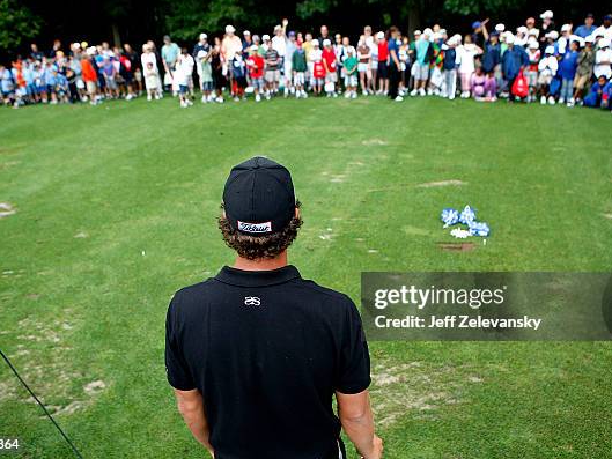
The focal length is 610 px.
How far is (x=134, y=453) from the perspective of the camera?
175 inches

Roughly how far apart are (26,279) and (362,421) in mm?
5927

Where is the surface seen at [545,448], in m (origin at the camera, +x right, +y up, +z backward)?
(1.72, -1.57, -4.39)

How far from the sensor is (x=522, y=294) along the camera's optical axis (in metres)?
6.44

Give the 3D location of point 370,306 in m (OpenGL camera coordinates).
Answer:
(0.68, -0.81, -6.37)

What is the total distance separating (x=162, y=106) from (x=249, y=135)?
515 centimetres

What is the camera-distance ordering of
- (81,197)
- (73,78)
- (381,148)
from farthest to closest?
(73,78), (381,148), (81,197)

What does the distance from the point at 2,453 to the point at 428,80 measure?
1566 cm

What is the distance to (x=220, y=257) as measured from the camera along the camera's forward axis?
7607mm

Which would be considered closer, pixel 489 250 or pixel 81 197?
pixel 489 250

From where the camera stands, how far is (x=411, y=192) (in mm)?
9516

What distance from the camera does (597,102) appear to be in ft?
49.7

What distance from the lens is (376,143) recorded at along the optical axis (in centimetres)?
1244

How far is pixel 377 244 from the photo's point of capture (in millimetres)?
7678

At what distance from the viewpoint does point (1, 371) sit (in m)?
5.51

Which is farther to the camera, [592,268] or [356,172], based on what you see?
[356,172]

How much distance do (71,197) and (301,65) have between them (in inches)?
364

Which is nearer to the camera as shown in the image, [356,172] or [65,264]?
[65,264]

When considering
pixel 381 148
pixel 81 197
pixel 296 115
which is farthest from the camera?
pixel 296 115

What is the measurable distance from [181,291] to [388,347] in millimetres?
3614

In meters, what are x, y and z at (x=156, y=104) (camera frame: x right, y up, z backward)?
(-4.42, 3.70, -17.89)

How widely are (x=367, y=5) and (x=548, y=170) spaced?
1481cm

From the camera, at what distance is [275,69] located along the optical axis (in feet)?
57.4
